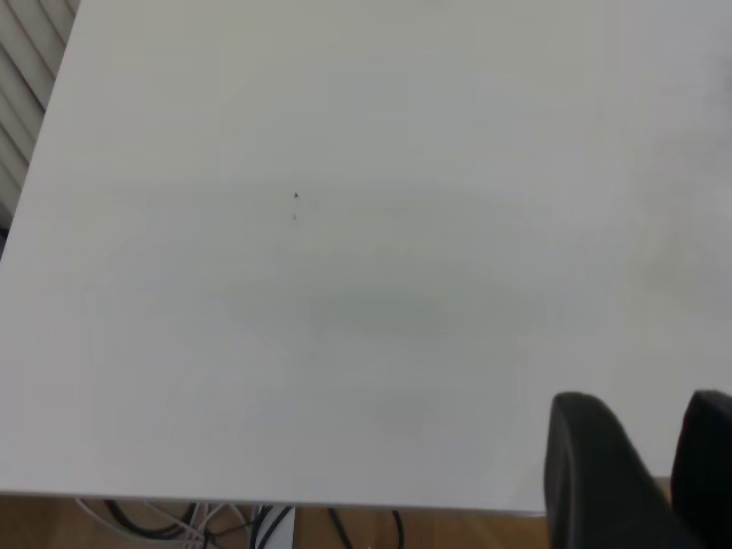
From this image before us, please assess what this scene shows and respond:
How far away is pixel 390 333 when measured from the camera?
19.55 inches

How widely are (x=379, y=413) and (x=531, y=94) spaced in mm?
302

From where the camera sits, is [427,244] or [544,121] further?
[544,121]

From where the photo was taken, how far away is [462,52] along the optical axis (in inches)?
24.07

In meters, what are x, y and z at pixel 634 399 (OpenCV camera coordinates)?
(0.174, 0.078, 0.472)

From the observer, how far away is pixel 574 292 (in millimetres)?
508

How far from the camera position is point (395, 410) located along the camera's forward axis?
0.472 metres

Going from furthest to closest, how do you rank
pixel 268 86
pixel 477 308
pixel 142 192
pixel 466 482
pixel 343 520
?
pixel 343 520, pixel 268 86, pixel 142 192, pixel 477 308, pixel 466 482

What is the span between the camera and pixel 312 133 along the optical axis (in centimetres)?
57.5

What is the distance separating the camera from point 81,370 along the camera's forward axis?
1.602 ft

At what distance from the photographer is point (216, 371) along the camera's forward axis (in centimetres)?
48.6

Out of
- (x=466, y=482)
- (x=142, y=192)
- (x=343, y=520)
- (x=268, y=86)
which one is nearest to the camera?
(x=466, y=482)

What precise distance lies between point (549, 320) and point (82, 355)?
1.078 feet

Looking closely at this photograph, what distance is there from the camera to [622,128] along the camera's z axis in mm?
572

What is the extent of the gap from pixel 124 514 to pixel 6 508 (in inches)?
8.81

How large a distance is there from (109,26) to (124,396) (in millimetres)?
347

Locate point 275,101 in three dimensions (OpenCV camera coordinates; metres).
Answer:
(-0.083, -0.153, 0.591)

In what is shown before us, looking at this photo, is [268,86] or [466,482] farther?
[268,86]

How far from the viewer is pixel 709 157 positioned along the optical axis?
559 mm

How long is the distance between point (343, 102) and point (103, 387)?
29.4 cm

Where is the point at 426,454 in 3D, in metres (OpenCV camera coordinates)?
(0.034, 0.113, 0.459)

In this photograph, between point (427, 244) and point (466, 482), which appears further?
point (427, 244)

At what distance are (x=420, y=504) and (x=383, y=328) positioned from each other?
0.401 feet
